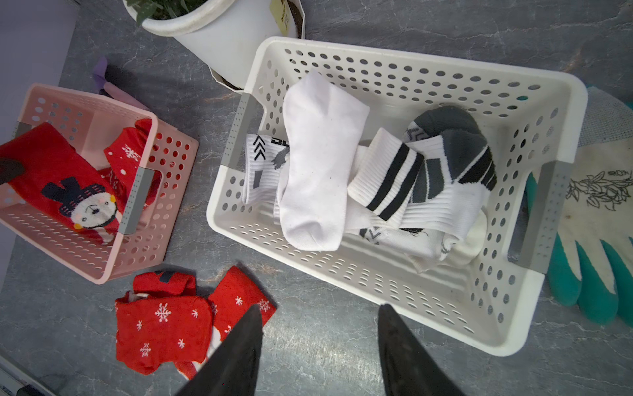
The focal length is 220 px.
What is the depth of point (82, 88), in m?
0.45
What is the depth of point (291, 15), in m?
0.30
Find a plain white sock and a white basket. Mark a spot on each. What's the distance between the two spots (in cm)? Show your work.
Plain white sock: pixel (324, 114), depth ≈ 23.0 cm
White basket: pixel (475, 303), depth ≈ 21.0 cm
Gap across the image ≈ 22.5 cm
Depth gap = 23.0 − 21.0 = 2.0 cm
Straight-line distance = √(gap across the image² + depth gap²) = √(22.5² + 2.0²) = 22.6 cm
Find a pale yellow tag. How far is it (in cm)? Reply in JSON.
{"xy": [282, 17], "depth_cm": 26.9}
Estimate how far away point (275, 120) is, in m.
0.29
